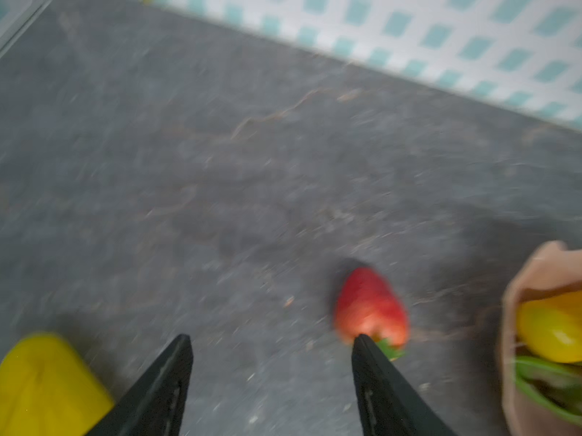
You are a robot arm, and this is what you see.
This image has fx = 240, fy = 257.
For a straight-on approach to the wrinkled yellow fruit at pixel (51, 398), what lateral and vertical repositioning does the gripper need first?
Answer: Left by 0.138 m, down by 0.082 m.
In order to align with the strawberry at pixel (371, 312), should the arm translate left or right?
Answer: Right.
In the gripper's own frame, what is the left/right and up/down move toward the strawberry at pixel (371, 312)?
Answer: Right by 0.085 m, down by 0.071 m.
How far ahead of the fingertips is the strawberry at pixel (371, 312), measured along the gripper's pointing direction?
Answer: 0.081 m.
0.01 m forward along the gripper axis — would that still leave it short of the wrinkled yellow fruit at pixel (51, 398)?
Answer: Yep.
